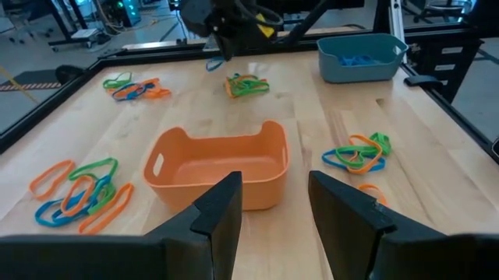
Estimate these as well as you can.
Along the line the hand is pointing, how far ahead of the fingertips does the orange basket at [201, 159] lie? Tell me briefly.
22.0 cm or so.
How far do I need to slide sideways to line up with the orange basket at [201, 159]? Tell me briefly.
Maybe 7.9 cm left.
